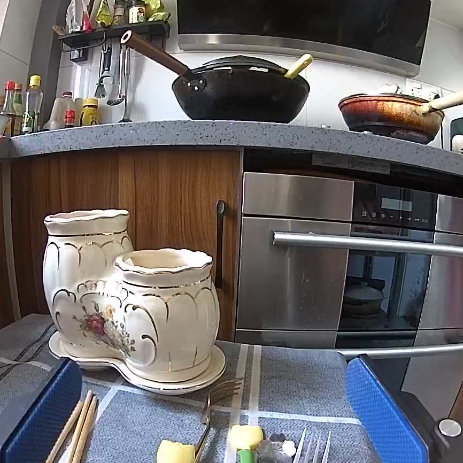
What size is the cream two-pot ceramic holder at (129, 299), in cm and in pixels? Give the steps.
True span ≈ 15.5 cm
Opposite edges: (122, 210), (141, 387)
Span in the image = √((141 - 122)² + (387 - 210)²) = 178 px
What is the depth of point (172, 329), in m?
0.242
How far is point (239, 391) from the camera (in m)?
0.284
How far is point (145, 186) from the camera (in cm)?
55.9
